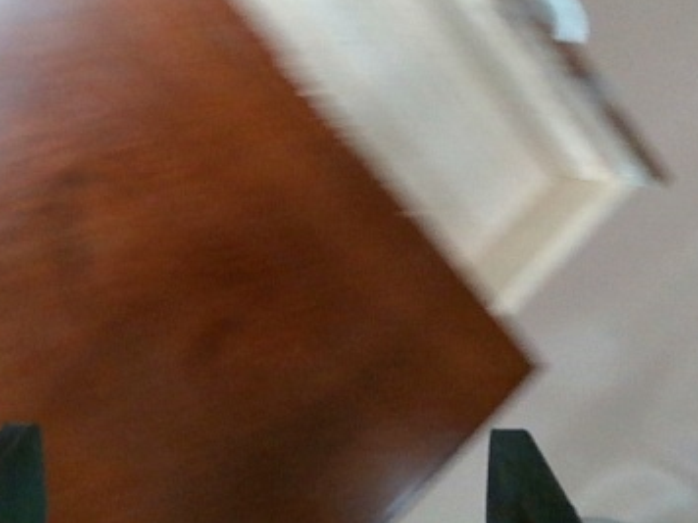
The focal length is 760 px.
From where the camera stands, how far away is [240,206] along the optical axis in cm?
31.7

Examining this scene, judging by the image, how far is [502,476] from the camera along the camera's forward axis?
0.145 meters

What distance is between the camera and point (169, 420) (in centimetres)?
32.7

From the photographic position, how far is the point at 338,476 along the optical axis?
1.193ft

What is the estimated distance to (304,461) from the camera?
356 mm

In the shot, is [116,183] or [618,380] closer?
[116,183]

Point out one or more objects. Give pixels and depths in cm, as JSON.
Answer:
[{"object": "box", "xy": [49, 249], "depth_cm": 29.3}, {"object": "pale drawer", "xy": [383, 14], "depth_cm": 53.8}]

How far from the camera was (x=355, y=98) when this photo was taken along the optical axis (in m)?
0.545

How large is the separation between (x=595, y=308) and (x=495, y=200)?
13.9cm

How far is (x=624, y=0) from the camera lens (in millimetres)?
604

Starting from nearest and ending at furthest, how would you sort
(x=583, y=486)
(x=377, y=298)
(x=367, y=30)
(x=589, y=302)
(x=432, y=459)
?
(x=377, y=298), (x=432, y=459), (x=367, y=30), (x=589, y=302), (x=583, y=486)

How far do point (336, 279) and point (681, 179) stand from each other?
438 mm

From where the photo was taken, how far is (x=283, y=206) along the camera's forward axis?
1.063 feet

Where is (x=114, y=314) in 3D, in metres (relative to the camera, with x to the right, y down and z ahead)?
(-0.097, 0.022, 0.308)

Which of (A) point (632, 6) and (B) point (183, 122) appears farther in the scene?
(A) point (632, 6)

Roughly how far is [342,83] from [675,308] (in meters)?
0.369

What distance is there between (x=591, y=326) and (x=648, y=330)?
0.196 feet

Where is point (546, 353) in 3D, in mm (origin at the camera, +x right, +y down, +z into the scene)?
(163, 76, 654)
